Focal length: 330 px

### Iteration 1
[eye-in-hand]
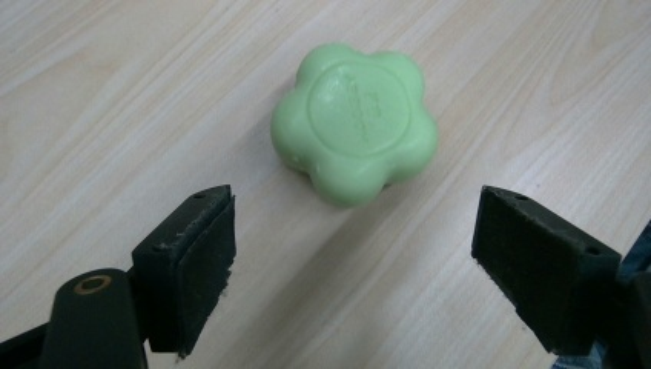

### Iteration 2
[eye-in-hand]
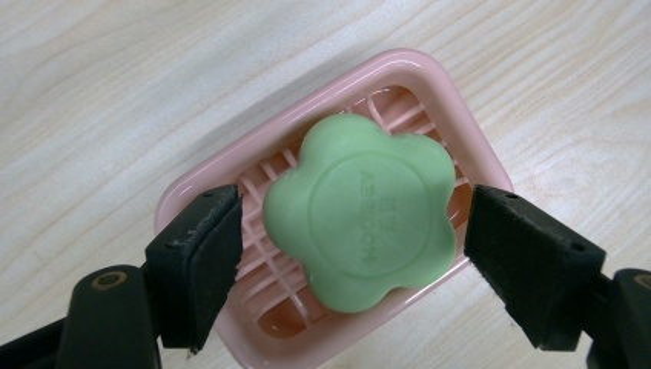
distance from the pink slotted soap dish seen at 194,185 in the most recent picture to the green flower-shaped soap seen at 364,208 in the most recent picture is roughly 63 mm
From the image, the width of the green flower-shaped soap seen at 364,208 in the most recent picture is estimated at 59 mm.
